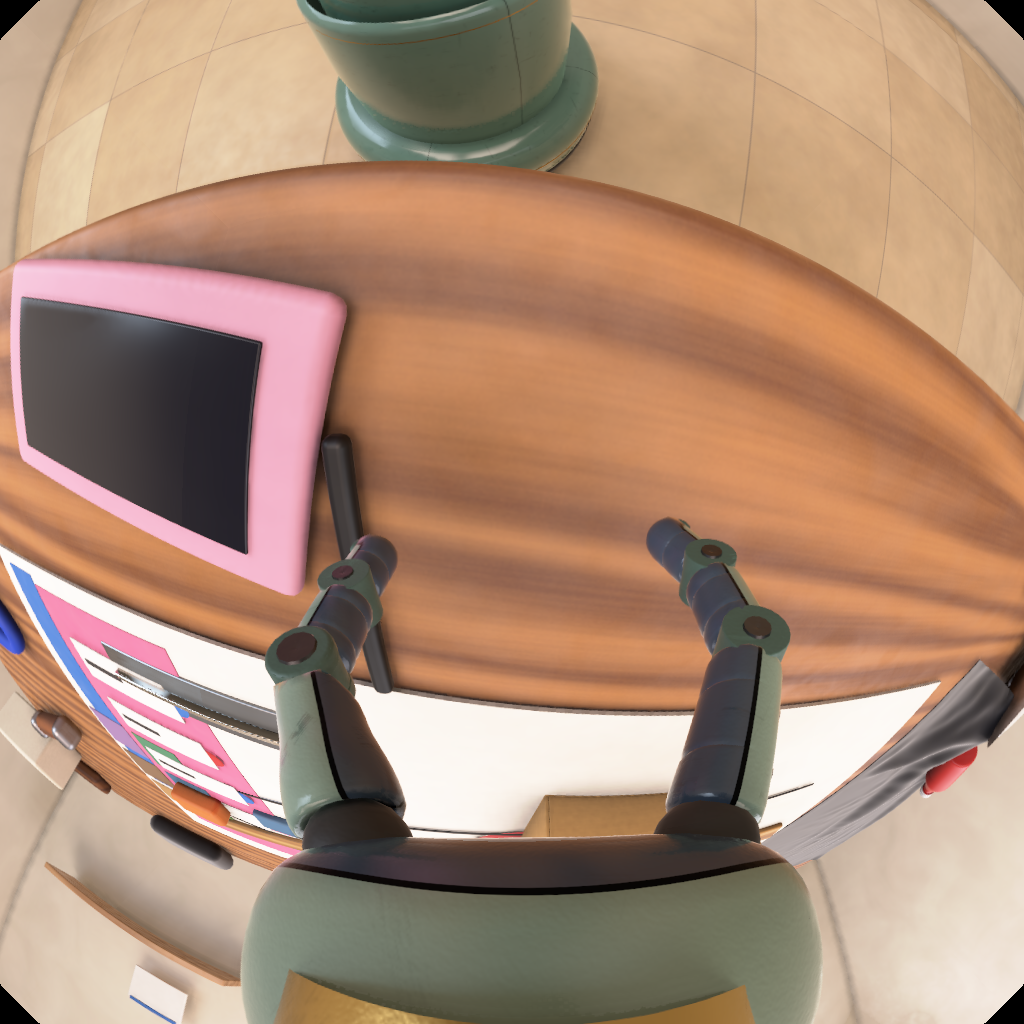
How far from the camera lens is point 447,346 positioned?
0.426ft

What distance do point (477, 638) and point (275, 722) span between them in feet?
0.566

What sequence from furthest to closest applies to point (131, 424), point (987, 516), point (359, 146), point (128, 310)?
point (359, 146), point (987, 516), point (131, 424), point (128, 310)

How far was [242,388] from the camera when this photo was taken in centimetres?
12.0

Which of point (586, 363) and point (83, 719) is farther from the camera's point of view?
point (83, 719)

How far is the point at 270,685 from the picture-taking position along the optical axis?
213 millimetres

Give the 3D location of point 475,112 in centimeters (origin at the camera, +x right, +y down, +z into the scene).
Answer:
(-5.0, -54.2, 38.5)

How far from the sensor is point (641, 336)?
12.6cm

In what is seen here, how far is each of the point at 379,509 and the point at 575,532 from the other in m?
0.077

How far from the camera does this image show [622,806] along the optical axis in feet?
0.851

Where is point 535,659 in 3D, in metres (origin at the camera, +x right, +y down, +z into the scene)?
(0.012, 0.072, 0.197)

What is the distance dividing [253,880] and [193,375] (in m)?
2.061

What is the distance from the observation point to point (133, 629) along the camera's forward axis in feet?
0.670

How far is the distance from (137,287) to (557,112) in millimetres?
691

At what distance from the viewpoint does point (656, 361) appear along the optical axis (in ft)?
0.427

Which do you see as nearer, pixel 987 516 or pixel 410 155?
pixel 987 516

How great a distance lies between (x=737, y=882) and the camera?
0.065 ft

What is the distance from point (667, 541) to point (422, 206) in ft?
0.402

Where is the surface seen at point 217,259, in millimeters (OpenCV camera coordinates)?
(-111, -95, 110)

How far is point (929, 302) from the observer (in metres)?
0.652

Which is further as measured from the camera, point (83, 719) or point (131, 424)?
point (83, 719)

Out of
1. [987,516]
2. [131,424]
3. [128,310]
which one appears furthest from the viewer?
[987,516]

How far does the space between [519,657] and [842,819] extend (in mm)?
789
